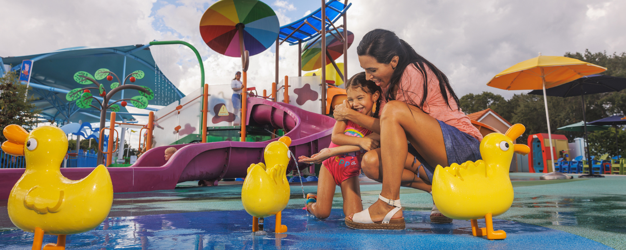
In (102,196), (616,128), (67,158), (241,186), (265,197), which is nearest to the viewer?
(102,196)

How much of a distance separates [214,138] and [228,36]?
3451 mm

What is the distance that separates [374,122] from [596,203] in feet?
8.70

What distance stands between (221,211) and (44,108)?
4278 cm

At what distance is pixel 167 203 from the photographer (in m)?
3.33

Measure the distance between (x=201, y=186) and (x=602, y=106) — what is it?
95.0 ft

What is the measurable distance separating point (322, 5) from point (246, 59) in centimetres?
368

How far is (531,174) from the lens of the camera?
44.4 ft

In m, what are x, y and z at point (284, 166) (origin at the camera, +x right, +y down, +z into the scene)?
(-0.15, 0.23, 1.74)

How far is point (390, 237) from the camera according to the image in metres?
1.55

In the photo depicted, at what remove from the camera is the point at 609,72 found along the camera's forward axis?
23234mm

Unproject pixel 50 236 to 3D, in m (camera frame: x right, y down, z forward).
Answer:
(-1.37, 0.58, 1.68)

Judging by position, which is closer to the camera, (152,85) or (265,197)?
(265,197)

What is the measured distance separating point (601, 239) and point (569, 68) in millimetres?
8571

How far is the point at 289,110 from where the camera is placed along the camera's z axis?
8.74 metres

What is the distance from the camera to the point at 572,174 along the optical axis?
11.9m

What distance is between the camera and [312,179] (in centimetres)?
821

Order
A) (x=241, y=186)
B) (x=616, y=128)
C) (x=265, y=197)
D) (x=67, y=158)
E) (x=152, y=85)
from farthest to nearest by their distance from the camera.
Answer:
(x=152, y=85), (x=616, y=128), (x=67, y=158), (x=241, y=186), (x=265, y=197)

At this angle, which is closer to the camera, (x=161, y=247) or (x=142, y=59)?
(x=161, y=247)

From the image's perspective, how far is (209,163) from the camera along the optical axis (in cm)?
563

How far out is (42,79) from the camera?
29062 millimetres

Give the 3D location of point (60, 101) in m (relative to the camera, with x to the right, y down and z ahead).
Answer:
(-23.01, -2.19, 29.36)

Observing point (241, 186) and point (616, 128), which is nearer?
point (241, 186)
